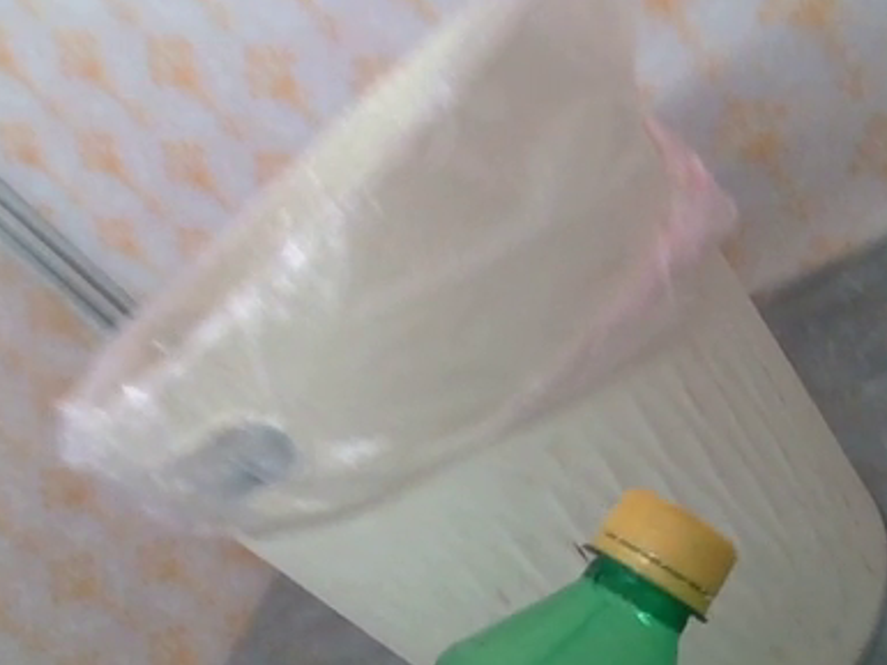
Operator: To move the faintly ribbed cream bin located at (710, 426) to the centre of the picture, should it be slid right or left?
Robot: left
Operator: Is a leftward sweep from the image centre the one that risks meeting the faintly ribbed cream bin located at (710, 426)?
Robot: no
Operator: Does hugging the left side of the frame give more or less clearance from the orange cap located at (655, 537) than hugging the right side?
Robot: more
